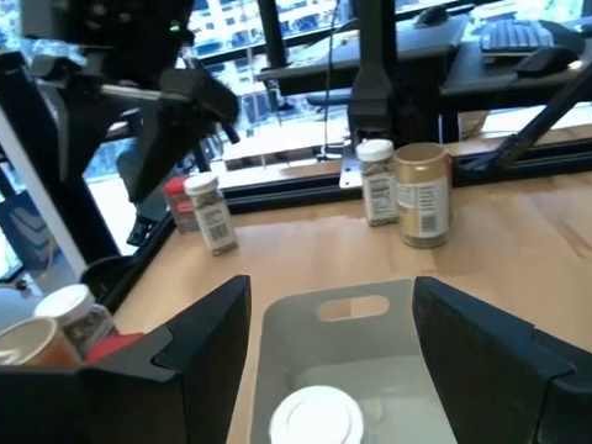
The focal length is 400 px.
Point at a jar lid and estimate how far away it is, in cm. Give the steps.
Pixel: (318, 417)
Edge pixels: (273, 415), (360, 415)
Size in pixels = 360 − 273 = 87 px
True size ≈ 4.3 cm
Depth = focal length × true size ÷ size in pixels = 400 × 4.3 ÷ 87 = 19.8 cm
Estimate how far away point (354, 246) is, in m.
0.510
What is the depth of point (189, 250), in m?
0.587
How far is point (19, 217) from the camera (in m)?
2.423
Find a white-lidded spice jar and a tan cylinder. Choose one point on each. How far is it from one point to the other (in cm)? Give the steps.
White-lidded spice jar: pixel (375, 149), depth ≈ 48.8 cm
Tan cylinder: pixel (422, 173), depth ≈ 42.4 cm
Difference in the image plane ≈ 5.1 cm
Depth difference = 48.8 − 42.4 = 6.4 cm
Distance = √(difference in the image plane² + depth difference²) = √(5.1² + 6.4²) = 8.2 cm
